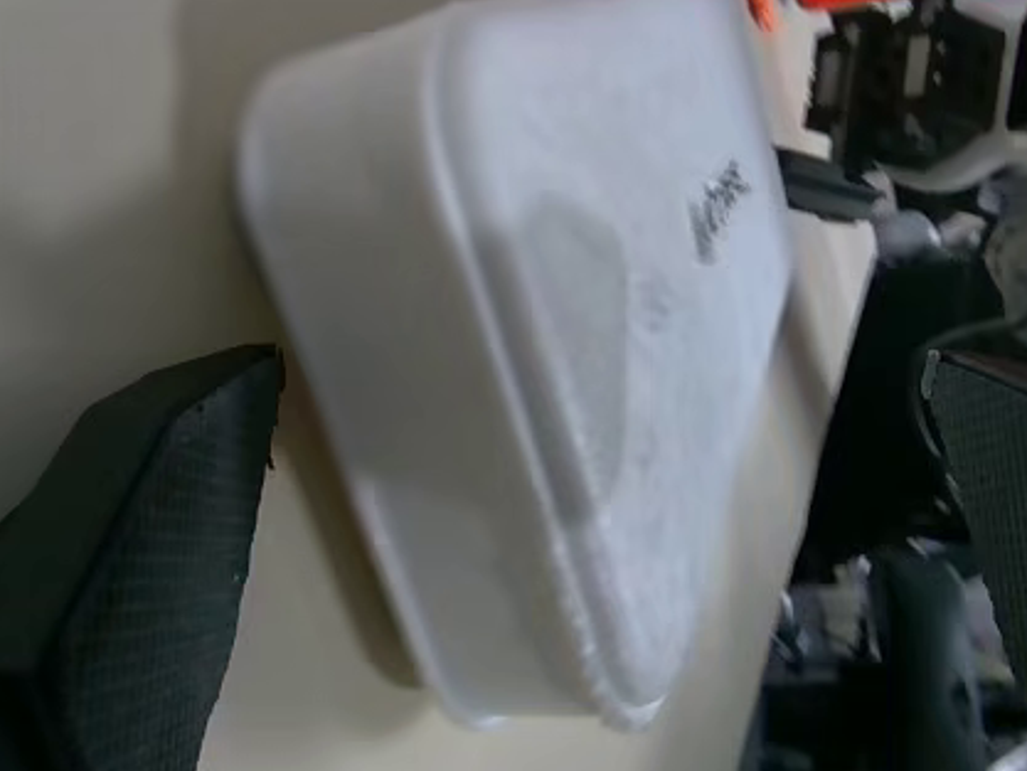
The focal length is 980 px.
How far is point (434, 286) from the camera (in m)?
0.090
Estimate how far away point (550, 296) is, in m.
0.095
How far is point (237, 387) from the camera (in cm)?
8.3
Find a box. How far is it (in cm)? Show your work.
Location: (557, 311)
Edge pixels: (466, 0), (630, 725)
Span in the image = sqrt((630 - 466)^2 + (725 - 0)^2) = 743 px
Physical span: about 7.8 cm
Distance = focal length * physical span / span in the image = 980 * 7.8 / 743 = 10.3 cm
